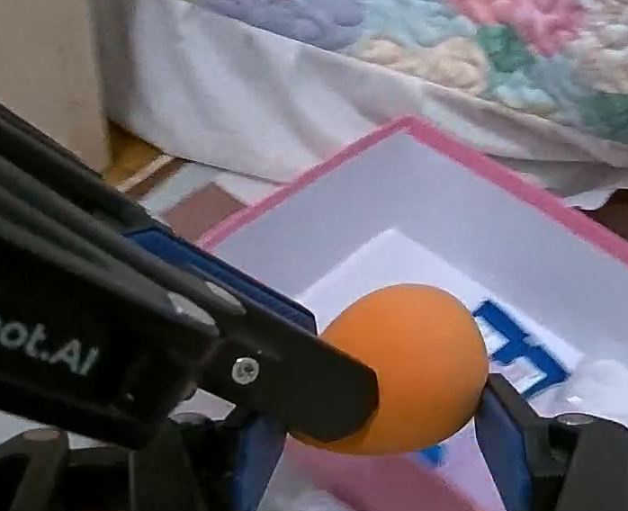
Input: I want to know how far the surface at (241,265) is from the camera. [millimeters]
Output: 402
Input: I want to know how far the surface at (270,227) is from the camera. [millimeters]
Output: 405
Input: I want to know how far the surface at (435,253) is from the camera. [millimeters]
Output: 507
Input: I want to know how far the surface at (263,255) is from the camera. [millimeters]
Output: 414
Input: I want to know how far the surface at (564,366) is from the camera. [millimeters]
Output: 423
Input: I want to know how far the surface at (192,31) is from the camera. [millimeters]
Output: 516
